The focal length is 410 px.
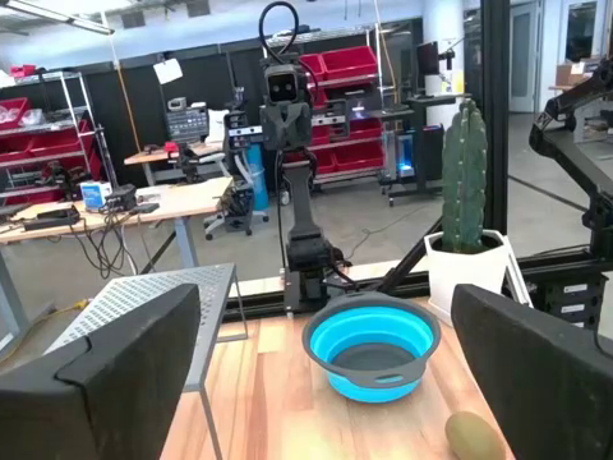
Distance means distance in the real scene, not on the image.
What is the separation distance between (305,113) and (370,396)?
400 mm

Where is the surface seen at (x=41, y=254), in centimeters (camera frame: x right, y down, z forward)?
(-256.0, 24.0, 387.4)

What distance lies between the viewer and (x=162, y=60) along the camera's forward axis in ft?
14.19

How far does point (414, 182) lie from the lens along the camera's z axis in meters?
4.16

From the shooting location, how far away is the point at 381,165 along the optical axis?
4.27 metres

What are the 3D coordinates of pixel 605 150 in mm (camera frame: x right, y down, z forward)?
(3332, -889, 4694)

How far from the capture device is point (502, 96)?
69.2 centimetres

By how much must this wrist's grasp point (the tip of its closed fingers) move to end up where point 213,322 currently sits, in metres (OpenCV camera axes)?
(-0.130, 0.103, 0.436)

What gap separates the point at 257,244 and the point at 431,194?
1812 mm

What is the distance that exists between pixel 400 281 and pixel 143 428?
786mm

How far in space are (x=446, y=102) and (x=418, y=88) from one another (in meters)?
0.48

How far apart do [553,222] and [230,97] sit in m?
3.29

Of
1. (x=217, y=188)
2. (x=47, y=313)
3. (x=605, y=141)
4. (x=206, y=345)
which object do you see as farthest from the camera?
(x=605, y=141)

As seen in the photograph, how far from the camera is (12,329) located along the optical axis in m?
2.55

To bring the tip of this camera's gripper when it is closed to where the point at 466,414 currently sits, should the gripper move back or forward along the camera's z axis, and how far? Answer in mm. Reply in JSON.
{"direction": "forward", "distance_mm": 422}

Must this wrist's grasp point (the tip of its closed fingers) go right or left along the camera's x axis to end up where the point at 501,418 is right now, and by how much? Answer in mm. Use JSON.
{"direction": "right", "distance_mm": 35}

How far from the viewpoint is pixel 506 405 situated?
0.09m

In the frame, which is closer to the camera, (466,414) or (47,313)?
(466,414)

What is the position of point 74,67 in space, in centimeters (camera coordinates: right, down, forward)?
(-248.3, -174.3, 432.1)

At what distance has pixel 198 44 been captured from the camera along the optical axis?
4411 millimetres

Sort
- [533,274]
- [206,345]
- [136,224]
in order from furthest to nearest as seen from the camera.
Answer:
[136,224] → [533,274] → [206,345]

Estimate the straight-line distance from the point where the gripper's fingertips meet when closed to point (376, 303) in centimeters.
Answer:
57.9

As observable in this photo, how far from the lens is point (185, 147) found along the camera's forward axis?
352.6 centimetres

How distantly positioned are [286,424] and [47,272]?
3.62 metres

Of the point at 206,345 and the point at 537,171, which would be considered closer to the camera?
the point at 206,345

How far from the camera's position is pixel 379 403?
0.58 m

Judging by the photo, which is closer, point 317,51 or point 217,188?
point 217,188
